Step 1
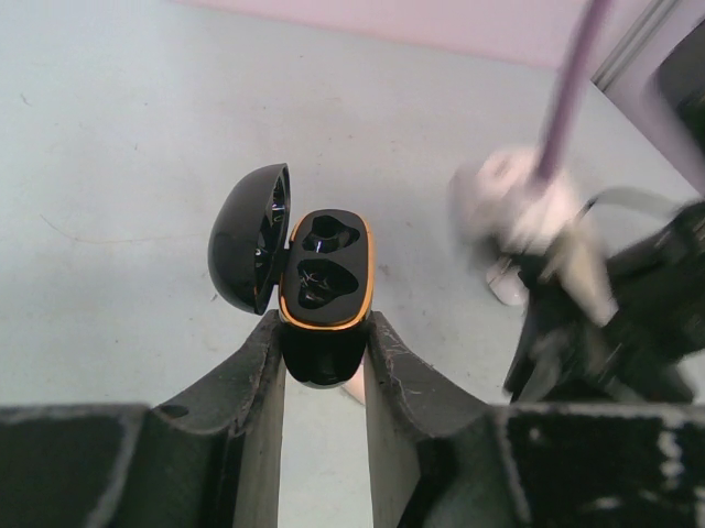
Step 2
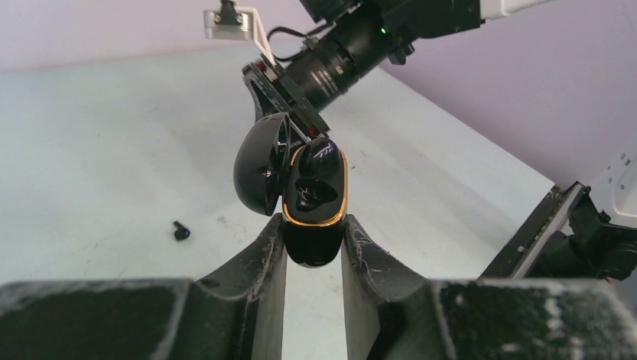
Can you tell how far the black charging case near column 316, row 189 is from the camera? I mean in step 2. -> 5 inches
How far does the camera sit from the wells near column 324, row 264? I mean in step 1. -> 5 inches
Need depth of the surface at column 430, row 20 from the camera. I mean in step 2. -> 10 inches
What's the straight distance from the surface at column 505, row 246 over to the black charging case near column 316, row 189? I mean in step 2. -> 20 inches
